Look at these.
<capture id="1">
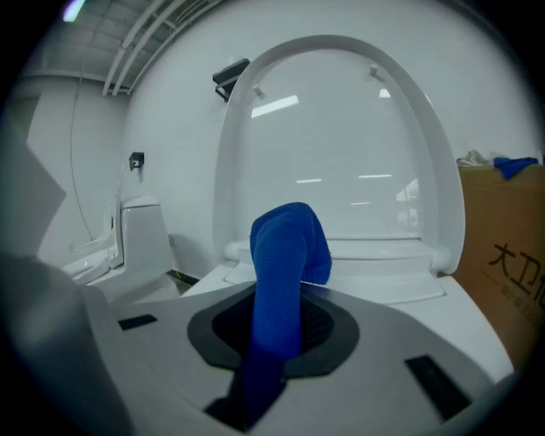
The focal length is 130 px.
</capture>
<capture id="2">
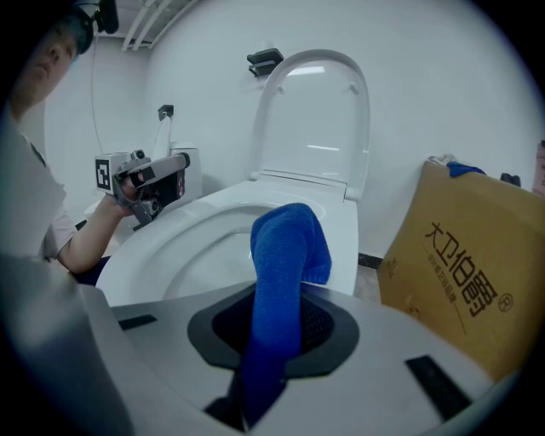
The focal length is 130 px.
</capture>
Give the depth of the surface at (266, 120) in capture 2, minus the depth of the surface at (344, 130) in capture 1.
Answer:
23.9cm.
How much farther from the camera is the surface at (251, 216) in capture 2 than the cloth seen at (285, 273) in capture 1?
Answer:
29.4cm.
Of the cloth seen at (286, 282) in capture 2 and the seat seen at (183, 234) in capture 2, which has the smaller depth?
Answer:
The cloth.
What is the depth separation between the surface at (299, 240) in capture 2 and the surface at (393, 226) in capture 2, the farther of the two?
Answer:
44.4cm.
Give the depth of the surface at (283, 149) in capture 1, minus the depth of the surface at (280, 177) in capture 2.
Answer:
-19.8cm.
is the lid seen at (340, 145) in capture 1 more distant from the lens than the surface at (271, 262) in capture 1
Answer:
Yep.
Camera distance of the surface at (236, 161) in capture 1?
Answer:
24.2cm.
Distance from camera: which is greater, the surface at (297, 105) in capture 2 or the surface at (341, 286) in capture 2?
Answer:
The surface at (297, 105) in capture 2.
